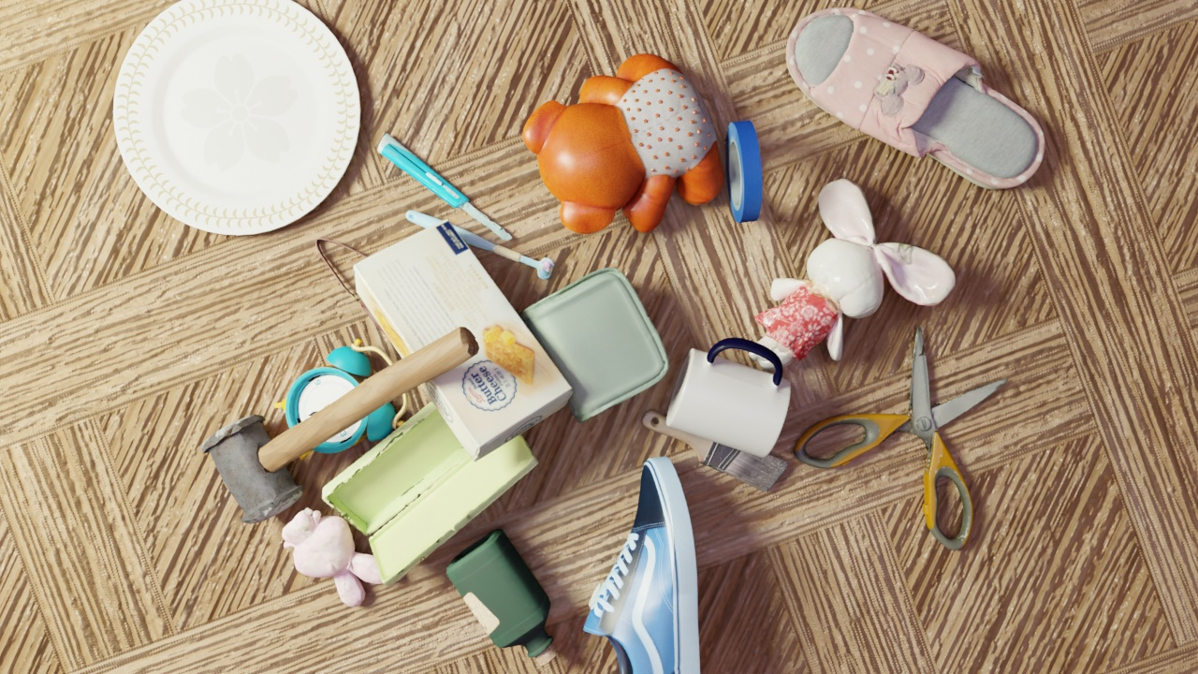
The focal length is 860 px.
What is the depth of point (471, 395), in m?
0.77
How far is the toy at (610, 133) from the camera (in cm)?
81.9
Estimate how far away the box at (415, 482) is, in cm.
83.1
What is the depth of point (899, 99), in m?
0.80
